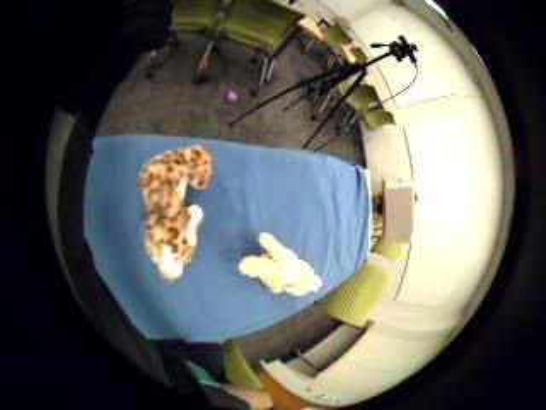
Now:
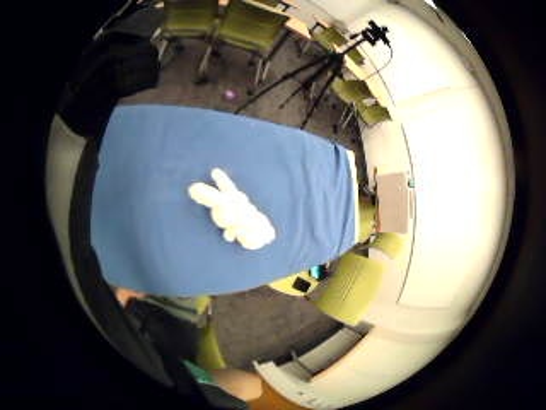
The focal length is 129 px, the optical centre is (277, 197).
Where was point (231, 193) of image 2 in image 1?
[282, 256]
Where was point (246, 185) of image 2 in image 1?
[285, 231]
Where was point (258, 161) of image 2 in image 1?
[295, 202]
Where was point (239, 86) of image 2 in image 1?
[241, 86]
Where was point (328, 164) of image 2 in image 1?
[352, 190]
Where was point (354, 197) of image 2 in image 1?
[369, 218]
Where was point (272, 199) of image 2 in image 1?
[307, 239]
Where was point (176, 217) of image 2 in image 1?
[213, 280]
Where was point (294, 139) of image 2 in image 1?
[324, 167]
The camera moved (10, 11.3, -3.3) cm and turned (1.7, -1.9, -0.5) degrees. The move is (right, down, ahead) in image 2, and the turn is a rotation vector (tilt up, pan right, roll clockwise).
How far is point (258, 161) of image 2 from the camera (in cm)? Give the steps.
Same point in image 1: (295, 202)
Lens distortion: small
Corrected for the turn = (295, 202) rotated by (-1.7, 1.9, 0.5) degrees = (299, 206)
Shift in y = 206 - 161 = 45 px
Pixels from centre = 206 - 197 = 9 px
Depth = (focal length × move down - pixels from centre × move ahead) / shift = (129 × 11.3 - 9 × (-3.3)) / 45 = (1457.7 - (-29.7)) / 45 = 1487.4 / 45 = 33.1 cm
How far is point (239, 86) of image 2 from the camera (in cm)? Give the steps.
Same point in image 1: (241, 86)
Lens distortion: too large to triangulate
Depth ≈ 103.1 cm
